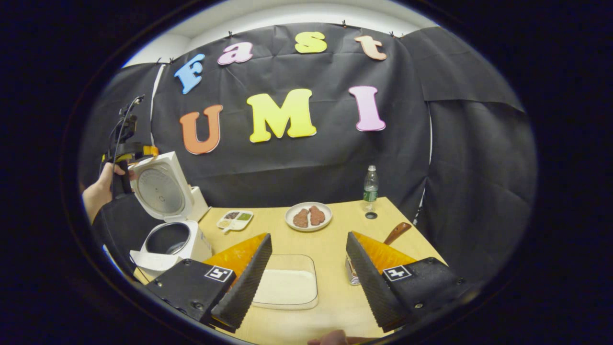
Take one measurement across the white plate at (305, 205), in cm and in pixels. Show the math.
Physical size ~ 20.6 cm
Opposite edges: (285, 216), (332, 216)
Size in the image = 332 - 285 = 47 px
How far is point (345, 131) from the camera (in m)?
0.783
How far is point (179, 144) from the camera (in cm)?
67.0
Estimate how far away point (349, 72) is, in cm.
69.3
